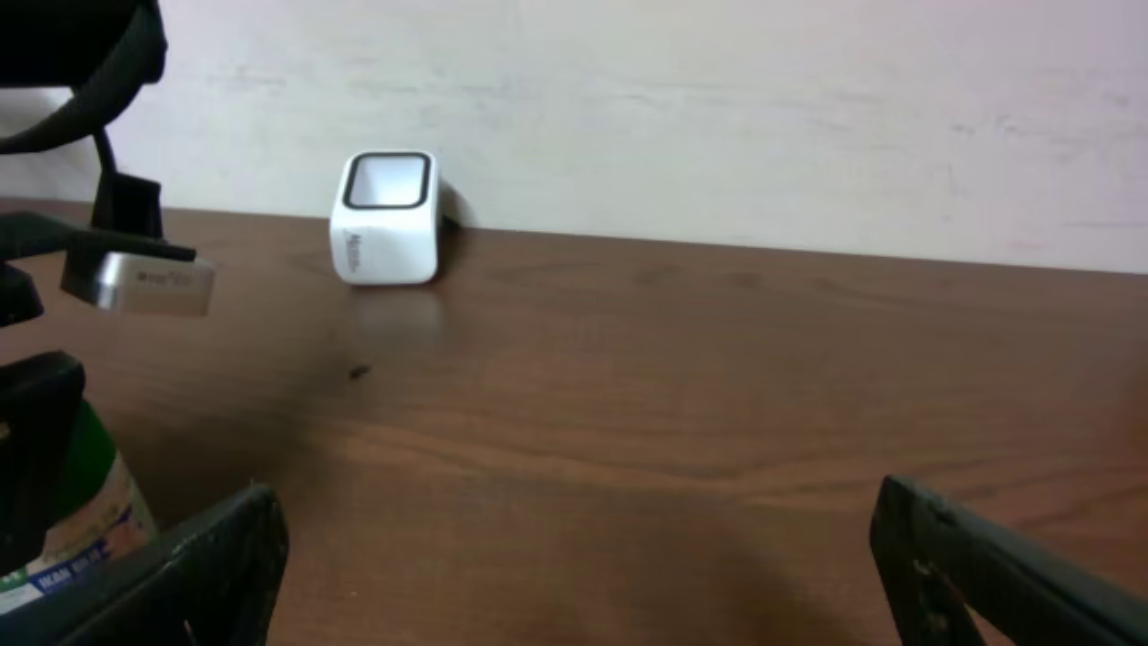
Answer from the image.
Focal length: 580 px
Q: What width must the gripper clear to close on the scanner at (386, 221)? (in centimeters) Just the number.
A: 9.0
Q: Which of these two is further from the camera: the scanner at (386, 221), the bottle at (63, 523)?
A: scanner
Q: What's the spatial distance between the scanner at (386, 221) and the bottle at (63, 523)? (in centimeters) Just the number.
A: 30.9
